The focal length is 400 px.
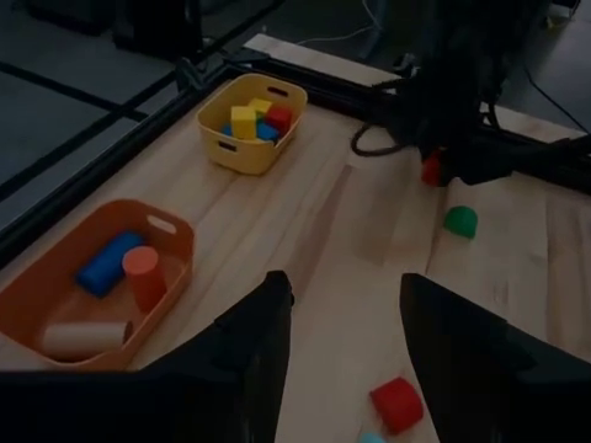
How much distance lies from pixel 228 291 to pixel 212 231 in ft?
0.262

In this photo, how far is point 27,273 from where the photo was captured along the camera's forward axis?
1.082 feet

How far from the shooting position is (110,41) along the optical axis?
2.512 m

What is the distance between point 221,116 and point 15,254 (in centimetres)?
28.2

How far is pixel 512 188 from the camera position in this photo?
0.553 m

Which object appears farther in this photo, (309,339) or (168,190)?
(168,190)

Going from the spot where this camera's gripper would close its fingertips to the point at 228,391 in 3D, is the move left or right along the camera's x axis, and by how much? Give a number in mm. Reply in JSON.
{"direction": "left", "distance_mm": 24}

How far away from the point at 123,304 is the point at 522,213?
1.624ft

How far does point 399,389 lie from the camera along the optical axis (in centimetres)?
32.7

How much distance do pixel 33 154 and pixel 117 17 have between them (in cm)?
107.4

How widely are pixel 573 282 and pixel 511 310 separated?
103 mm

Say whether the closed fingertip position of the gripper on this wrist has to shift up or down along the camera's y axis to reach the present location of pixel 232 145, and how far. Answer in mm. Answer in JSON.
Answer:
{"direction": "up", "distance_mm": 112}

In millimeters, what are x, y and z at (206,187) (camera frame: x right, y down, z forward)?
(-109, -41, 496)

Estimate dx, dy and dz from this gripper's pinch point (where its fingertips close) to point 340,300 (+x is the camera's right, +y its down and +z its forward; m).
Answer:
(0.030, 0.061, 0.294)

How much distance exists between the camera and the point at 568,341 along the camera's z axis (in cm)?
39.2

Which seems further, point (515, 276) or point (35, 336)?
point (515, 276)

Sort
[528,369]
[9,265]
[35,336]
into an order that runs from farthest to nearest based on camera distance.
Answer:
[9,265]
[35,336]
[528,369]

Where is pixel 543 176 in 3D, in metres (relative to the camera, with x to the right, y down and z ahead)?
(0.371, -0.067, 0.575)

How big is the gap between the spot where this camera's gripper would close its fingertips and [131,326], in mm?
295

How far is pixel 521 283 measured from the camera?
439 millimetres

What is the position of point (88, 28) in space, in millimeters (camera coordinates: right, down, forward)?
(-1285, -1196, 2528)

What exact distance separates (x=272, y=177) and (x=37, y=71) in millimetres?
2276

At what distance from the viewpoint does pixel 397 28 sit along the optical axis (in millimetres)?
2883

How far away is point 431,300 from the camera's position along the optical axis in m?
0.086

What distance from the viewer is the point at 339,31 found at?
2.886 m

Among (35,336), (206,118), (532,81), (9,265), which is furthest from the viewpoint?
(532,81)

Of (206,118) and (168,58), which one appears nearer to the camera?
(206,118)
